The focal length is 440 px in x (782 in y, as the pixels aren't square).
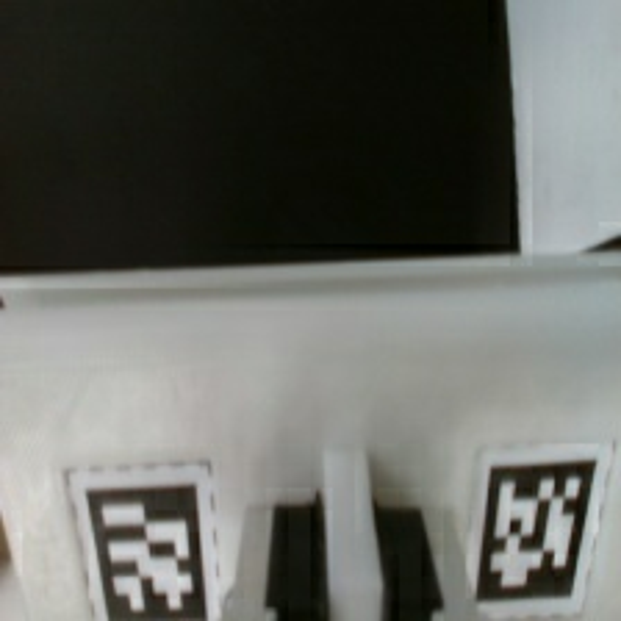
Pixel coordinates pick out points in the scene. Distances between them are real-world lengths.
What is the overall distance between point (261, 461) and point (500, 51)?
91 mm

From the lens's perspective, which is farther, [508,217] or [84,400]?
[508,217]

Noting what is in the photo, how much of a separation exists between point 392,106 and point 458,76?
0.063 feet

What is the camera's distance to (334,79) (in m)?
0.124

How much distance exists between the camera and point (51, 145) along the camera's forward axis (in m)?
0.125

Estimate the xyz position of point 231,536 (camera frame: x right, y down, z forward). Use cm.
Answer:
(-2.2, 3.4, 11.4)

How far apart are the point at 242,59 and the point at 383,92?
4.0cm

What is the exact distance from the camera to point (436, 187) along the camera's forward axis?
131 mm

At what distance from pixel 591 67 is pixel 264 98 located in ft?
0.306

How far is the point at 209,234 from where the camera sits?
133 millimetres

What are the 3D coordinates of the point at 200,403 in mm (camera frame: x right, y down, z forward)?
(-27, 13, 104)

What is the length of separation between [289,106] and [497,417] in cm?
7.2

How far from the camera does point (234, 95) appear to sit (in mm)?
124

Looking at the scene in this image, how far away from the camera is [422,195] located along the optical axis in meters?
0.131

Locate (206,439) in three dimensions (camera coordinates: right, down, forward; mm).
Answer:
(-26, 18, 106)

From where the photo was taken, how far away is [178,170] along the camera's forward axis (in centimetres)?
12.8

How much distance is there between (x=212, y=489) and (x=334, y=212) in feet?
0.186

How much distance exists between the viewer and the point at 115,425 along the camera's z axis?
0.105m

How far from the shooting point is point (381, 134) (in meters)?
0.127
